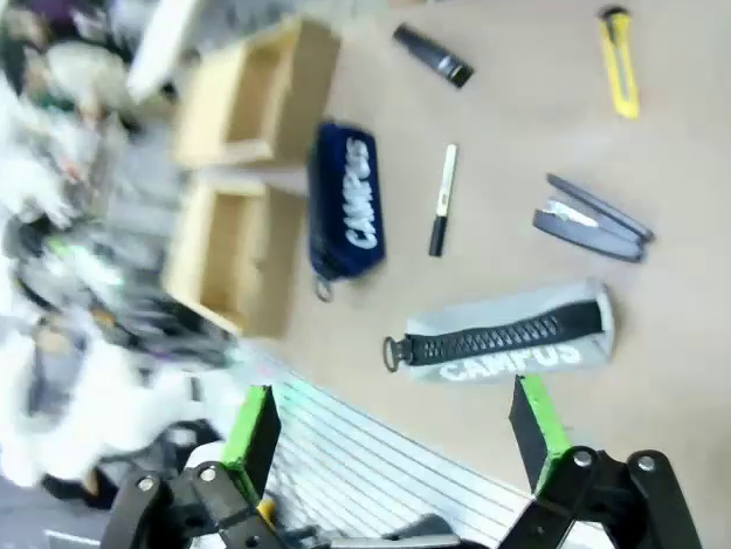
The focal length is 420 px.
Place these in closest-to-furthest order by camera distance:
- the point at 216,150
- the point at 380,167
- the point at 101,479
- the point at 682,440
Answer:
the point at 682,440 → the point at 380,167 → the point at 216,150 → the point at 101,479

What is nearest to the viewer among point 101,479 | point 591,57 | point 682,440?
point 682,440

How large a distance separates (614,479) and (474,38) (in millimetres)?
551

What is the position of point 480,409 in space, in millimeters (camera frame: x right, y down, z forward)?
(127, 149, 446)

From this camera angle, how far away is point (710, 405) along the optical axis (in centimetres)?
27.6

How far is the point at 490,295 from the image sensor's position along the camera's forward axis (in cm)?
45.4

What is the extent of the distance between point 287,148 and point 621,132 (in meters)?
0.48

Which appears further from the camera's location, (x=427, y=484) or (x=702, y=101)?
(x=427, y=484)

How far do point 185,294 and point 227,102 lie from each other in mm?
391

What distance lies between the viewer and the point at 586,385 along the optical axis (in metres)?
0.37

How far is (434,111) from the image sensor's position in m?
0.53

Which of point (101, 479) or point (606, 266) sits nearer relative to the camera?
point (606, 266)

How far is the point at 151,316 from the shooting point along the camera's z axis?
2.58 metres

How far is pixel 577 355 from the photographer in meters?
0.35

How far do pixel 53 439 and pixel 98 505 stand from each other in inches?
89.73

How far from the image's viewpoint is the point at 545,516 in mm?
76

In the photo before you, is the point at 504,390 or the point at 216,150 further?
the point at 216,150

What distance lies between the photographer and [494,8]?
47.0 cm

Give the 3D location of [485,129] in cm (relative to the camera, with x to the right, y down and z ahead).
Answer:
(14.2, -17.2, 47.2)

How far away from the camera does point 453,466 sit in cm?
61.6

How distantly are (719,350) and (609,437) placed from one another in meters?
0.13

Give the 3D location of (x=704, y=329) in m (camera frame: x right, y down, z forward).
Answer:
(0.300, 0.047, 0.291)

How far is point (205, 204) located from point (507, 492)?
730mm
